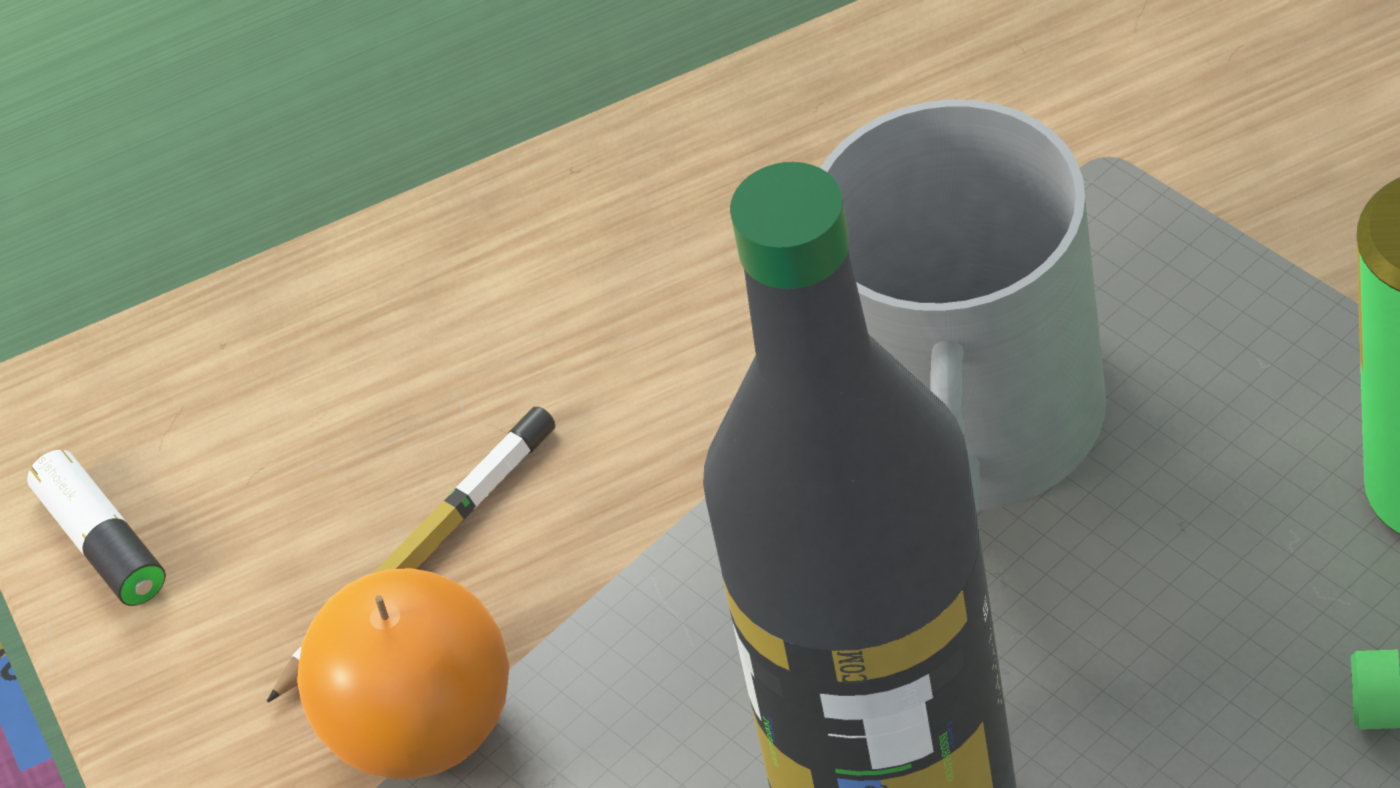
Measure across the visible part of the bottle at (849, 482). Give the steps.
Physical span ≈ 7.5 cm
Edge pixels: (706, 504), (968, 464)
Span in pixels = sqrt((968 - 706)^2 + (504 - 464)^2) = 265 px
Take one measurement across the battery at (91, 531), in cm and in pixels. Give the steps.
Physical span ≈ 1.8 cm
Edge pixels: (75, 544), (116, 511)
Span in pixels = sqrt((116 - 75)^2 + (544 - 511)^2) = 53 px
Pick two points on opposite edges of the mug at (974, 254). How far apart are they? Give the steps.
Physical span ≈ 13.6 cm
Edge pixels: (931, 102), (1042, 492)
Span in pixels = sqrt((1042 - 931)^2 + (492 - 102)^2) = 405 px
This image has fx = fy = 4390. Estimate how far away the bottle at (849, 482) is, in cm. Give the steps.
Distance from the camera = focal length * physical span / span in pixels = 4390 * 7.5 / 265 = 124.2 cm
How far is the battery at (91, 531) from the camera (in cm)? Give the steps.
Distance from the camera = focal length * physical span / span in pixels = 4390 * 1.8 / 53 = 149.1 cm
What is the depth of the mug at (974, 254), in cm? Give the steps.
Distance from the camera = focal length * physical span / span in pixels = 4390 * 13.6 / 405 = 147.4 cm
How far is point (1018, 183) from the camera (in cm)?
146.1
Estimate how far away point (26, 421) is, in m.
1.551
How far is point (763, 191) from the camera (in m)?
1.166
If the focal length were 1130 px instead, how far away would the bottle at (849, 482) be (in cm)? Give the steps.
Distance from the camera = focal length * physical span / span in pixels = 1130 * 7.5 / 265 = 32.0 cm
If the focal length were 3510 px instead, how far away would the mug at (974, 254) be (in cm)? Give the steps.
Distance from the camera = focal length * physical span / span in pixels = 3510 * 13.6 / 405 = 117.9 cm
